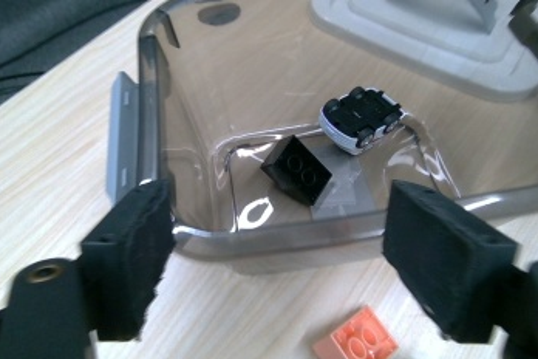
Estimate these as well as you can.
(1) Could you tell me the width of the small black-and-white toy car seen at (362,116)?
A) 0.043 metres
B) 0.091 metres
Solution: A)
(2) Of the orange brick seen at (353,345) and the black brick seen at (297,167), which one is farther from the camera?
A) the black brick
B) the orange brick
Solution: A)
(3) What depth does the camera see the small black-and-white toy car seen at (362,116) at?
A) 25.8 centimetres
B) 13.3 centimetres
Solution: A)
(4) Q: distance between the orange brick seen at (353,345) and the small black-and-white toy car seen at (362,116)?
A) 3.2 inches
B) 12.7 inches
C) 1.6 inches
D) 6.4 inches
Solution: D)
